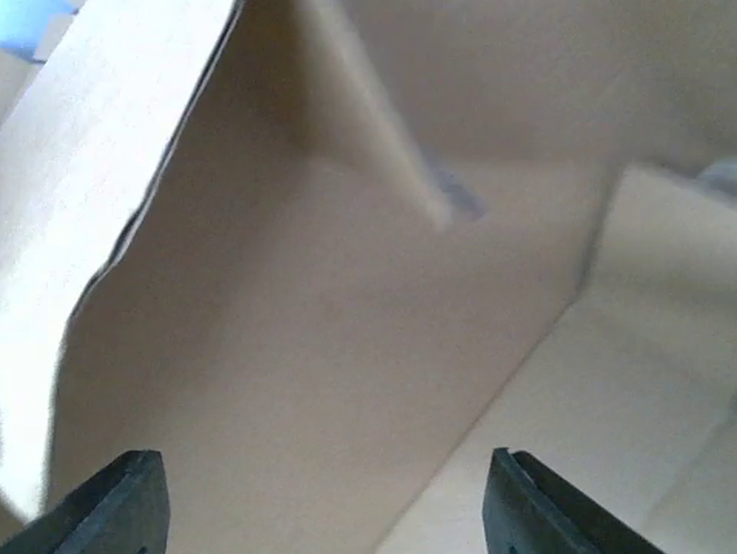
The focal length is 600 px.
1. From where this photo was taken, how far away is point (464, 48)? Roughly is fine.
6 in
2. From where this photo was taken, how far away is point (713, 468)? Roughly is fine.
7 in
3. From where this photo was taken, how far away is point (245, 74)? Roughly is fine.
5 in
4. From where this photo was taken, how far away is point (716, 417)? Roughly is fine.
8 in
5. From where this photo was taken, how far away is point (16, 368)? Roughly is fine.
4 in
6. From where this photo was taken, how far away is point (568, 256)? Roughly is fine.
9 in
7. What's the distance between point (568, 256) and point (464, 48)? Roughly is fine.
4 in
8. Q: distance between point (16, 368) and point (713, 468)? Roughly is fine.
8 in
